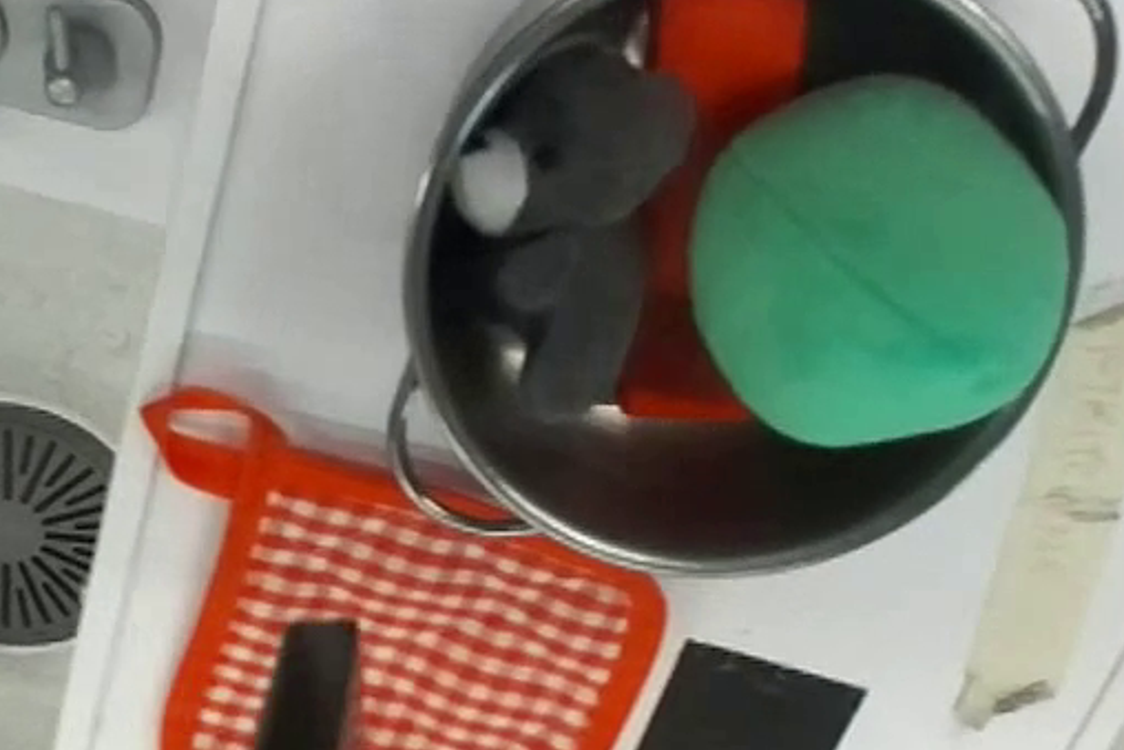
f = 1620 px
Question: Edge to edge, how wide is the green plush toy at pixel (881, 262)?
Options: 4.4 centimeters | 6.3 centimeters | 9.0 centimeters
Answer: 6.3 centimeters

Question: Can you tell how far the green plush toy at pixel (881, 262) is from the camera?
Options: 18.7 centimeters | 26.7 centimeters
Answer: 26.7 centimeters

